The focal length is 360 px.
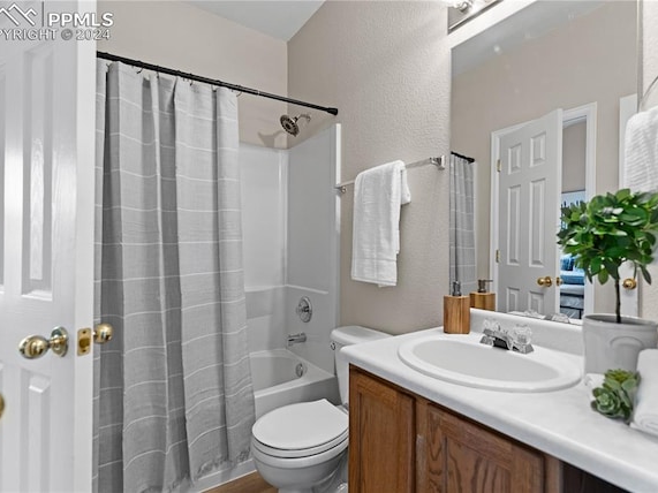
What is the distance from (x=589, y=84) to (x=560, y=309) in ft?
2.20

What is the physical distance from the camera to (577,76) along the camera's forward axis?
3.44ft

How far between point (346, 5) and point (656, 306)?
6.81 feet

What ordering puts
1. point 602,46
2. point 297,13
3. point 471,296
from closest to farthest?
point 602,46, point 471,296, point 297,13

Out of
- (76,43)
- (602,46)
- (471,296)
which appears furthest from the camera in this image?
(471,296)

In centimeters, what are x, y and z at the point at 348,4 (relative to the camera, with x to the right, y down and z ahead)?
(11, -138, 204)

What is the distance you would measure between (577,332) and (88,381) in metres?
1.27

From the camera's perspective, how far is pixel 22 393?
88cm

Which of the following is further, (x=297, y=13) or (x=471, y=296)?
(x=297, y=13)

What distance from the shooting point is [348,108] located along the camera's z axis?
6.68ft

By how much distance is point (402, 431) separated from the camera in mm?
933

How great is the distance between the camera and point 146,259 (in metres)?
1.71

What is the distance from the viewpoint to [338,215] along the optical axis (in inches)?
82.7

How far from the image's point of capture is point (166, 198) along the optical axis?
71.4 inches

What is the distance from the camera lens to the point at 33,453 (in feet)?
2.80

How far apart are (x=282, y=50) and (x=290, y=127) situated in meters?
0.77

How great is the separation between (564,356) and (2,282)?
1.54 metres

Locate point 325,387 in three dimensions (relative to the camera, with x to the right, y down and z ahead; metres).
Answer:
(-0.02, 0.80, 2.04)

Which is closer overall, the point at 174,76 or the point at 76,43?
the point at 76,43

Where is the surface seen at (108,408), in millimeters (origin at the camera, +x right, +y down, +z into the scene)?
(-973, 717, 1611)

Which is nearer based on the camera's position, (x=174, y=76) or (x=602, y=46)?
(x=602, y=46)

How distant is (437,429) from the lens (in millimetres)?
843

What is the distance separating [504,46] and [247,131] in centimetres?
179
